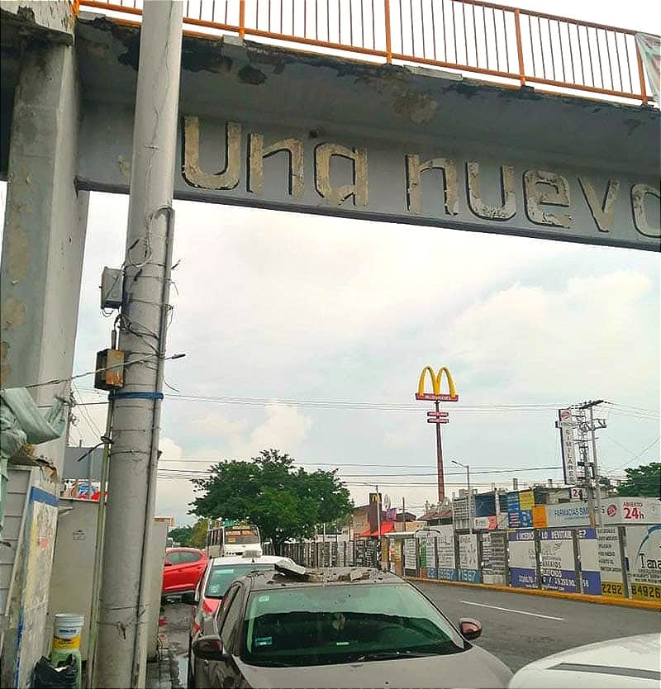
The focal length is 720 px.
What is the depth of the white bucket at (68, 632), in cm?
646.9
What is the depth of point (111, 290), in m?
5.08
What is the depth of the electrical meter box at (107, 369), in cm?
481.2
